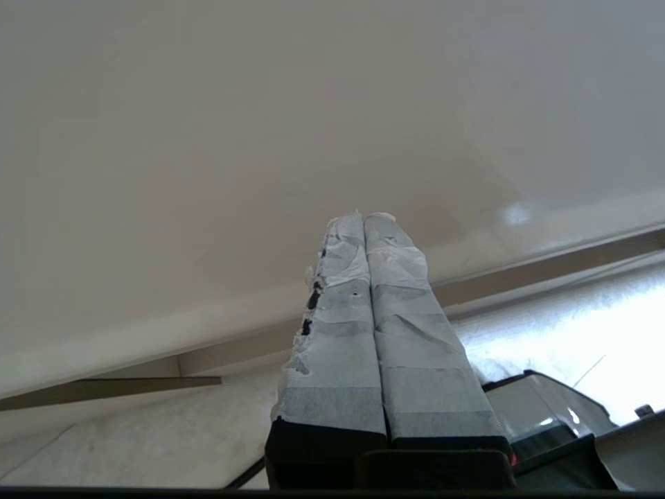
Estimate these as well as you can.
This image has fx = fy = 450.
How far off is the spot at pixel 241,443 from the spot at pixel 232,448 (mm)? Best guess: 24 mm.
If I drew a straight line from the spot at pixel 251,63 to the spot at pixel 272,130, how long would it be (mm)? The distance is about 38 mm.
Measure how far the spot at pixel 206,88 and the spot at pixel 206,433 are from each other. Give it in mm. 975 mm or so.
Out of the spot at pixel 241,443 and the spot at pixel 206,88, which is closer in? Closer: the spot at pixel 206,88
i need the depth for the spot at pixel 251,63
Give it in mm. 226 mm or so.
Estimate the extra distance from the camera to the spot at pixel 232,448 compared with the spot at pixel 272,130. Give it in mm. Something like 770 mm.
